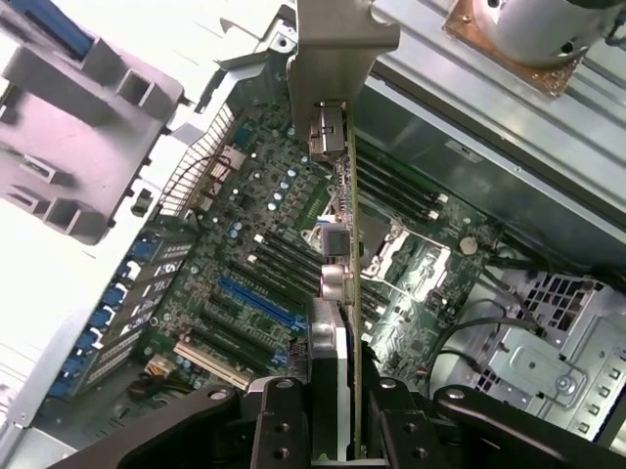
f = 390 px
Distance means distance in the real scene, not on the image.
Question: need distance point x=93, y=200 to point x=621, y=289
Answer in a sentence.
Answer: It comes to 53.6 cm.

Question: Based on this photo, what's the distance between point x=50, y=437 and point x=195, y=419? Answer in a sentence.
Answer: I get 25.5 cm.

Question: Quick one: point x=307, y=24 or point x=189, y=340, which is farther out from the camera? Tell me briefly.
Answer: Point x=189, y=340.

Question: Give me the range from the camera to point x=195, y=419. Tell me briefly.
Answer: Depth: 8.9 cm.

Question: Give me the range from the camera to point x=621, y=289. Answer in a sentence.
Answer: The depth is 34.8 cm.

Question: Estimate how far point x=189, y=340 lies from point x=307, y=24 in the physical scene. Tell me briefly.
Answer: roughly 37.6 cm

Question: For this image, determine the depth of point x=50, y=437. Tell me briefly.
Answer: Roughly 26.6 cm from the viewpoint.

